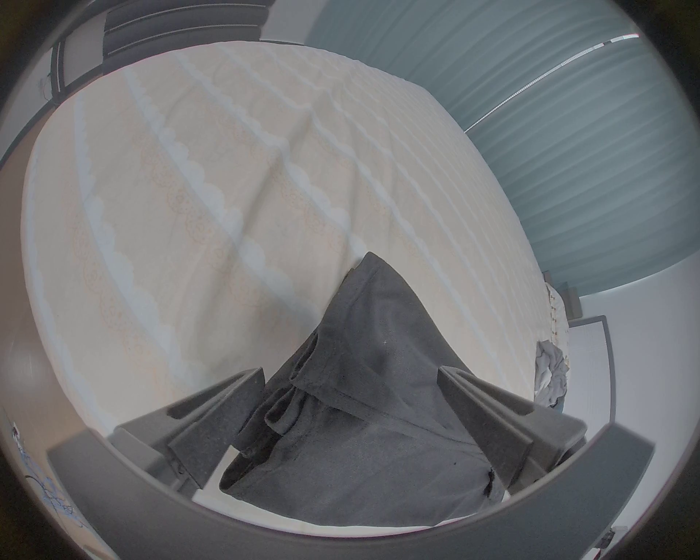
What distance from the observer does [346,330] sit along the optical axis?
13.4 cm

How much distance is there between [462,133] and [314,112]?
3.269 ft

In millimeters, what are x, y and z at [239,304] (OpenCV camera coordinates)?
(-68, 15, 107)

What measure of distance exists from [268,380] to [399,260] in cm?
15.8

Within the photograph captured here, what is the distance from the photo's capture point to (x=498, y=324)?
0.294m

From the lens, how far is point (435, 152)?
34.9 cm

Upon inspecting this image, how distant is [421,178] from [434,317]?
0.215 meters

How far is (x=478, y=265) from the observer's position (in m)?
0.296

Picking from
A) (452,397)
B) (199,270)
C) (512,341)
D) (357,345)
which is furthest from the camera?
(512,341)

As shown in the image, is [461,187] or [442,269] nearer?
[442,269]

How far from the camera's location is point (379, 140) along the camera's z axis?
240 mm

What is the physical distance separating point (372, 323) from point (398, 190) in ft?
0.570

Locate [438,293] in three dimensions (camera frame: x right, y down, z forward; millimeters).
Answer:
(107, 16, 212)

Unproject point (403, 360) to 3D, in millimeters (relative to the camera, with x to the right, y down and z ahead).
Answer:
(45, 66, 147)

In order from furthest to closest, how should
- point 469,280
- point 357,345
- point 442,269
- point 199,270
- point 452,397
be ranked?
point 469,280 → point 442,269 → point 357,345 → point 199,270 → point 452,397

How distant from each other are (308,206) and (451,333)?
0.692 ft

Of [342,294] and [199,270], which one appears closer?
[199,270]

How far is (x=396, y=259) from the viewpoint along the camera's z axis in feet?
0.621

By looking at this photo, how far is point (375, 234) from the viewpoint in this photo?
0.182 metres

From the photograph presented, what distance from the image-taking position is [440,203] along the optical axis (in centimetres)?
27.8

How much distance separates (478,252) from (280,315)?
0.355m

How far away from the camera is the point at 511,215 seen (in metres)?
0.715

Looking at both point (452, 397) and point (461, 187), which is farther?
point (461, 187)
